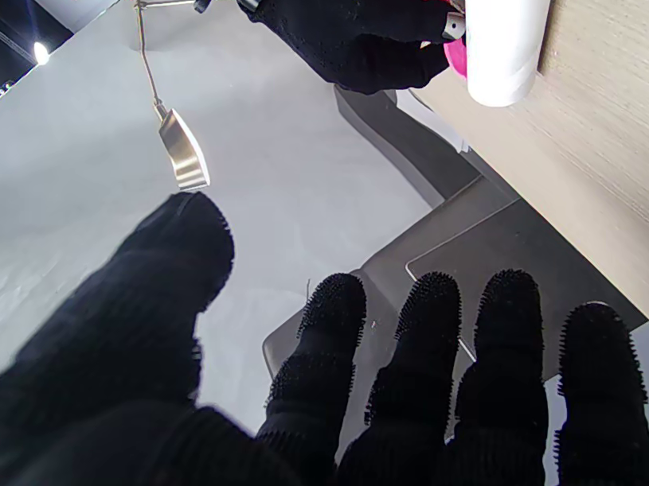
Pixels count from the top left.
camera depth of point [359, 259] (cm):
58.4
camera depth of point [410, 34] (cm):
25.4
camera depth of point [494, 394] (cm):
10.6
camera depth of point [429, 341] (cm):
12.3
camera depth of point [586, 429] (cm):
9.4
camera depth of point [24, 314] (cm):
74.5
